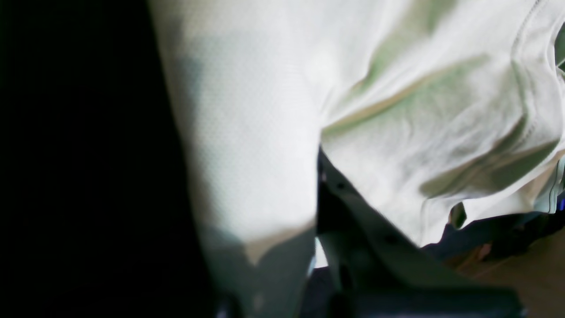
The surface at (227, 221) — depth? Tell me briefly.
About 6.4cm.
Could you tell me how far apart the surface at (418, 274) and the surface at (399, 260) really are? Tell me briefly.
0.5cm
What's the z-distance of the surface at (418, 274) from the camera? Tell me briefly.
5.1cm or so.
